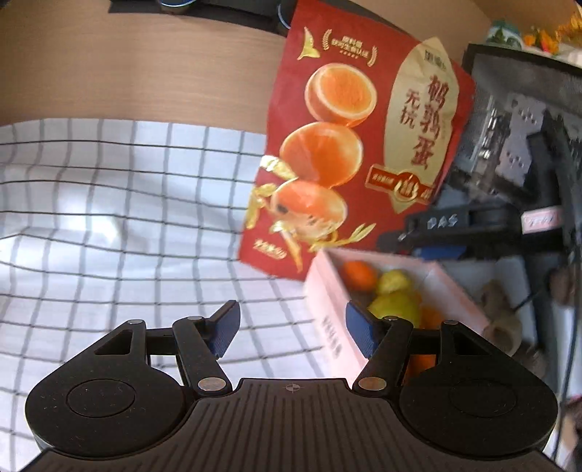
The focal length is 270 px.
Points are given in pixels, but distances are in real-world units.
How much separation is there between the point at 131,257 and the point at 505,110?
52.2 cm

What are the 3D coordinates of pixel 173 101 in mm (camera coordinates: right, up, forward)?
(-143, 168, 278)

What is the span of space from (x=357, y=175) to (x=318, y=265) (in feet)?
0.362

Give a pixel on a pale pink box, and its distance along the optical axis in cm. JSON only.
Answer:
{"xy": [329, 309], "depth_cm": 26.5}

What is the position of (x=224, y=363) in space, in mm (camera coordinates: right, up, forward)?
(-60, -111, 221)

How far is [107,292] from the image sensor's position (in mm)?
241

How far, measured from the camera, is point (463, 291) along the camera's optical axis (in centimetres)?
33.1

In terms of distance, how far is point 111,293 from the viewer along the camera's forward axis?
0.797 ft

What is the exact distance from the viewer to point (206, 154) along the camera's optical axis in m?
0.324

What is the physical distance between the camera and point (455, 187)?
40.4cm

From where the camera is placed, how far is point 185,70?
10.35 inches

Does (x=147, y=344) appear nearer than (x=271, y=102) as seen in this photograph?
Yes

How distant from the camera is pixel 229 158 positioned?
1.108ft

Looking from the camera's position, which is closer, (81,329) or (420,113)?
(81,329)

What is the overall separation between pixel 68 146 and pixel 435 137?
469 mm

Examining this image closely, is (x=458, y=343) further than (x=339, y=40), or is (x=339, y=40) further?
(x=339, y=40)

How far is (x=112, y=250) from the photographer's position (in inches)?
9.85

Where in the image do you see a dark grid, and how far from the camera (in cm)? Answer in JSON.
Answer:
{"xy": [109, 218], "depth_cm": 25.0}

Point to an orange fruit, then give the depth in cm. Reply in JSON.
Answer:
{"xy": [358, 276], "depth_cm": 30.8}
